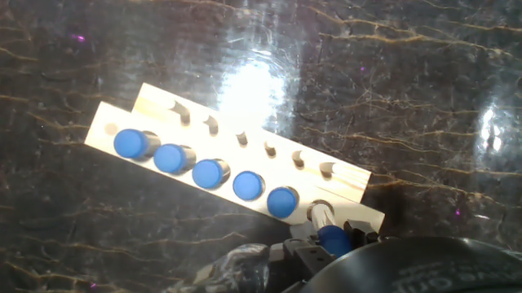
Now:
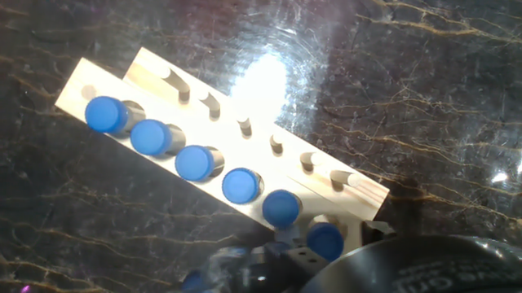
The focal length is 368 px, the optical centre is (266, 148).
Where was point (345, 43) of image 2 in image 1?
[312, 58]
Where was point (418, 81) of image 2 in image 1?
[377, 84]
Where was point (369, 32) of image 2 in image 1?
[331, 46]
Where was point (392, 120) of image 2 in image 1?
[359, 120]
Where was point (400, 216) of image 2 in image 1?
[374, 200]
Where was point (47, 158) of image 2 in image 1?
[66, 181]
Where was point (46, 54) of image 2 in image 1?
[57, 92]
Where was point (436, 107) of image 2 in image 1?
[395, 104]
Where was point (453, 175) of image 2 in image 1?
[416, 161]
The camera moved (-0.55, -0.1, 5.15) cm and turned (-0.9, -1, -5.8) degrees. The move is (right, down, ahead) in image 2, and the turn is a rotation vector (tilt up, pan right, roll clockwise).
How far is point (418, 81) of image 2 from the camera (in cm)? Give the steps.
Match in image 1: (377, 84)
Lens distortion: small
Without the rotation = (377, 84) rotated by (0.9, 1, 5.8) degrees = (391, 90)
Disparity in x = 391 − 418 = -27 px
Pixels from centre = 391 − 266 = 125 px
Depth = (focal length × move right − pixels from centre × move ahead) ÷ disparity = (368 × (-0.55) − 125 × 5.15) ÷ (-27) = (-202.4 − 643.75) ÷ (-27) = -846.15 ÷ (-27) = 31.3 cm
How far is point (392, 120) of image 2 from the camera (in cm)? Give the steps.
Match in image 1: (359, 120)
Lens distortion: small
Without the rotation = (359, 120) rotated by (0.9, 1, 5.8) degrees = (369, 124)
Disparity in x = 369 − 392 = -23 px
Pixels from centre = 369 − 266 = 103 px
Depth = (focal length × move right − pixels from centre × move ahead) ÷ disparity = (368 × (-0.55) − 103 × 5.15) ÷ (-23) = (-202.4 − 530.45) ÷ (-23) = -732.85 ÷ (-23) = 31.9 cm
